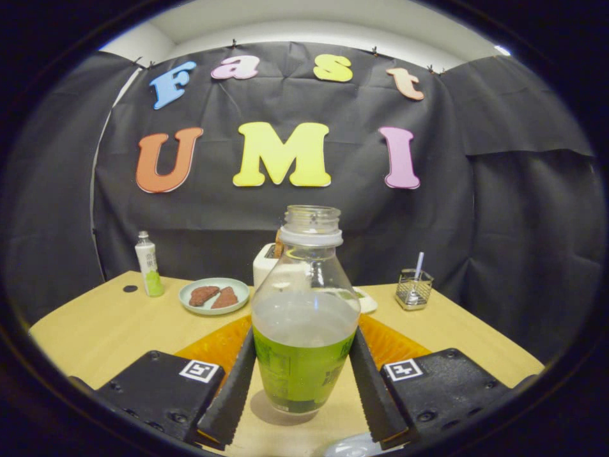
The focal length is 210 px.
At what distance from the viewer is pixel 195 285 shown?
1.745ft

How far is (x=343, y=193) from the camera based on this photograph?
69.5 centimetres

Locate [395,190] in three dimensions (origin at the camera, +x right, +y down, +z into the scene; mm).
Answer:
(342, -166, 707)

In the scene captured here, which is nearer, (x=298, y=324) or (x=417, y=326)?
(x=298, y=324)

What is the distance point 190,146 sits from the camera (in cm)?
64.6

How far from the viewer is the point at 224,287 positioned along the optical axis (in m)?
0.56

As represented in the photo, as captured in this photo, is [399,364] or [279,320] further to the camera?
[279,320]

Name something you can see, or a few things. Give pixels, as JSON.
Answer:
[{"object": "table", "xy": [101, 325]}]

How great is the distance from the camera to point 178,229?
647mm

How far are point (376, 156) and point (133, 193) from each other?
98.5 cm

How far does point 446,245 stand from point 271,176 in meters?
0.78

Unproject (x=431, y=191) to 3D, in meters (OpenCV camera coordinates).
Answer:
(0.524, -0.178, 0.718)

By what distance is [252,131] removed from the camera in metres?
0.67

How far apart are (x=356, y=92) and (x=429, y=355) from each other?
1012 mm

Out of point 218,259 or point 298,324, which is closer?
point 298,324

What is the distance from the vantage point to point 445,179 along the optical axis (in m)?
0.72

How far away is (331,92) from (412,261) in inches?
34.59

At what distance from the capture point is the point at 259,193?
677 mm
